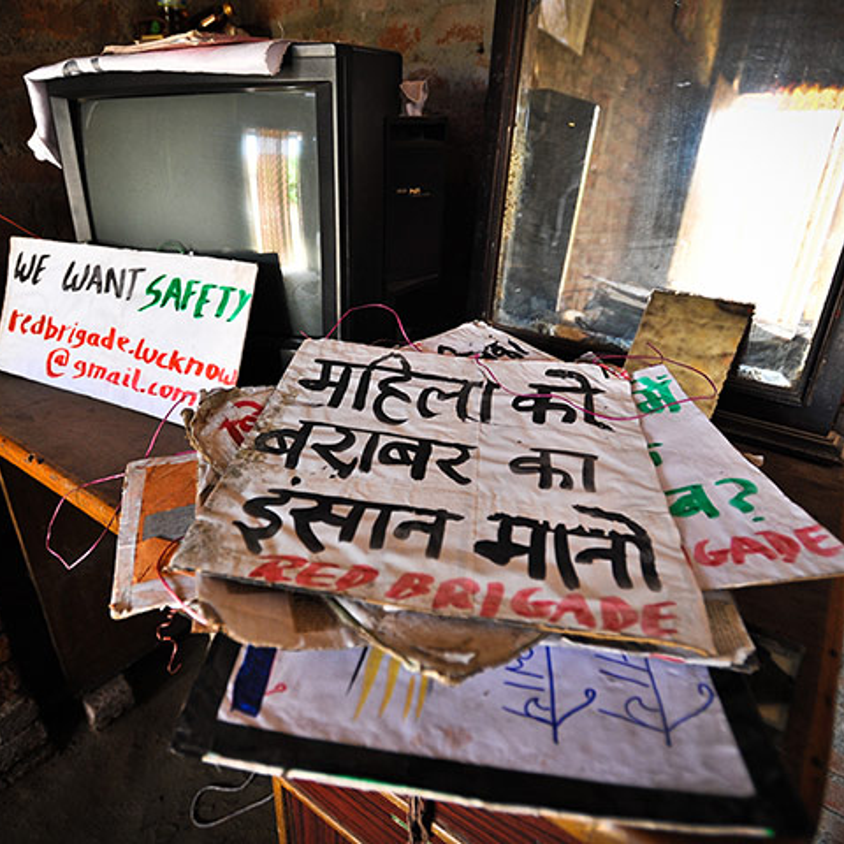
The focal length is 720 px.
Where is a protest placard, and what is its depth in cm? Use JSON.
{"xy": [458, 494], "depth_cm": 75.6}
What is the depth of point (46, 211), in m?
1.513
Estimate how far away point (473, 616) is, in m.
0.639
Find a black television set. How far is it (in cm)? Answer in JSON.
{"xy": [245, 178], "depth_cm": 112.0}
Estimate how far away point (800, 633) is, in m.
0.729
